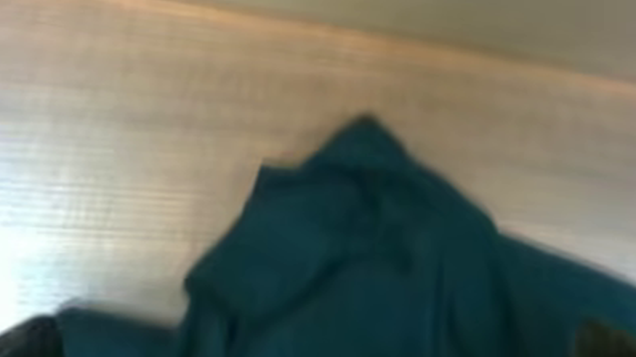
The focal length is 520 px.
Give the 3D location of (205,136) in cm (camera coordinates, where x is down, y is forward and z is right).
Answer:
(-2.9, 36.0, -7.8)

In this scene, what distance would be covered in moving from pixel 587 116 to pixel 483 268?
0.545 feet

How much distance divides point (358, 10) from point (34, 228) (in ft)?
0.873

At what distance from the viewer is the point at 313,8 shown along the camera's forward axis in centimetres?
38.5

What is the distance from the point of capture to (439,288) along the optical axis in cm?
34.9

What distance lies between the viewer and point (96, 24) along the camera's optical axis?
0.365 metres

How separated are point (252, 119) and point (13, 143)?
0.156m

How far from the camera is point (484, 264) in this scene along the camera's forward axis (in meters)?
0.362

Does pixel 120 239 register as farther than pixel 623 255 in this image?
No

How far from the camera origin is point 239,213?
1.154 feet

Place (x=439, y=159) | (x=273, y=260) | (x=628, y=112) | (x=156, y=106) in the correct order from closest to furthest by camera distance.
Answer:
(x=273, y=260) < (x=156, y=106) < (x=439, y=159) < (x=628, y=112)

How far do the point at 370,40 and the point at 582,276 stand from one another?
236 millimetres

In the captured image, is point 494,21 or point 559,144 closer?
point 494,21

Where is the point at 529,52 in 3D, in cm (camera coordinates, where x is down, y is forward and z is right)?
(-10.3, 41.7, 17.2)

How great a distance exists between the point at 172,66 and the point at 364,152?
15.0 centimetres

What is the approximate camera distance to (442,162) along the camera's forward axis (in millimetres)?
388

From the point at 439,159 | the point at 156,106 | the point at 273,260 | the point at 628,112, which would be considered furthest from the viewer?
the point at 628,112

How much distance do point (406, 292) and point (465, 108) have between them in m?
0.153

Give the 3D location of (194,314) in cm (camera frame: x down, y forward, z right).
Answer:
(8.2, 31.6, -7.4)

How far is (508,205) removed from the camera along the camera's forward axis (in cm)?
38.9

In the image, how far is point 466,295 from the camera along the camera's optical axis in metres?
0.355

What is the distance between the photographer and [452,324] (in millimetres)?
350

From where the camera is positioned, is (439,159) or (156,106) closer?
(156,106)
